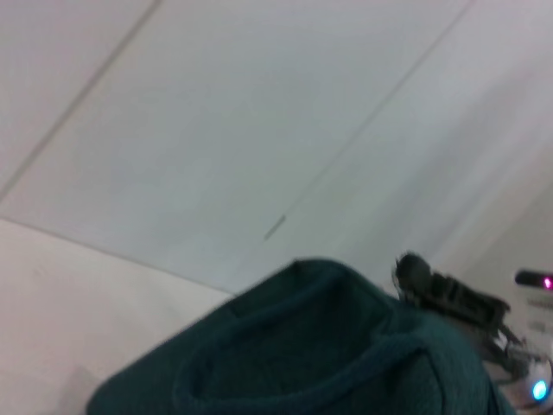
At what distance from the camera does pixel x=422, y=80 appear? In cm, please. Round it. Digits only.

76

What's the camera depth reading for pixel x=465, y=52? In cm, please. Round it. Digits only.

78

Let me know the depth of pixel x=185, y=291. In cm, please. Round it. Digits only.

67

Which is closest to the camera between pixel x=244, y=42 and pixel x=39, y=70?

pixel x=39, y=70

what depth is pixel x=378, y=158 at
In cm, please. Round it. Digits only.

83

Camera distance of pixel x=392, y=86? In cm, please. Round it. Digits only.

73

